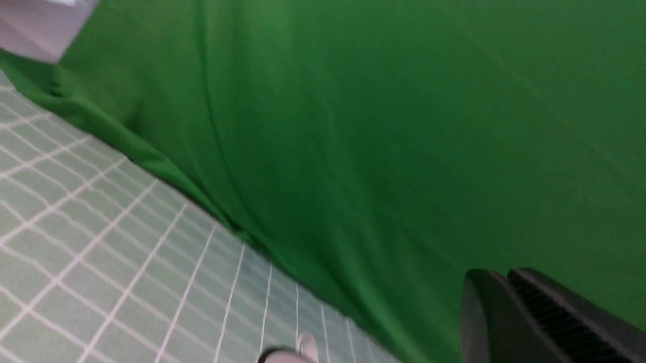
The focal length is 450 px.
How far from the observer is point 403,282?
70.7 centimetres

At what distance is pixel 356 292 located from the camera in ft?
2.274

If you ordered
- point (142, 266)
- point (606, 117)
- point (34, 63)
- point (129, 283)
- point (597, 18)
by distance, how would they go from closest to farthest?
point (129, 283)
point (142, 266)
point (34, 63)
point (597, 18)
point (606, 117)

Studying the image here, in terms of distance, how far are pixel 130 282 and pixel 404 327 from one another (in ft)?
1.504

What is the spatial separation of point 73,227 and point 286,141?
0.969 ft

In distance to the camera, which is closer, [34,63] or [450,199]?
[34,63]

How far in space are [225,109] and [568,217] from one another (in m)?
0.542

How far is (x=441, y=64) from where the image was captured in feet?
2.028

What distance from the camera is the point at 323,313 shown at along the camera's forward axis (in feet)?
2.085

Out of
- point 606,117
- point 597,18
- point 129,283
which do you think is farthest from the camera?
point 606,117

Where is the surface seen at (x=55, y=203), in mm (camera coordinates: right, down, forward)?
(-246, 15, 419)

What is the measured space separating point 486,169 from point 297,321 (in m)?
0.351

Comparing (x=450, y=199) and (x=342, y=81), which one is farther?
(x=450, y=199)

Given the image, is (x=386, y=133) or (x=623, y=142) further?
(x=623, y=142)

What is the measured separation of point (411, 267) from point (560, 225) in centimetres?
24.3

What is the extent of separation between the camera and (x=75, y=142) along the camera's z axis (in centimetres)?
53.5

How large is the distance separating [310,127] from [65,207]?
0.315 metres

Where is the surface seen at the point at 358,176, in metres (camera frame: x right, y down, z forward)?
(0.048, -0.016, 0.652)

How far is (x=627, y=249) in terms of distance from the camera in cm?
73.9

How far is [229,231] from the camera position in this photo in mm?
640

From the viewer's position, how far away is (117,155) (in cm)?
58.3

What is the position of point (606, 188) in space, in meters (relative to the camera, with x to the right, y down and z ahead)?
(0.434, 0.003, 0.705)

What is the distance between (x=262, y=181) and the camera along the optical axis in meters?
0.645
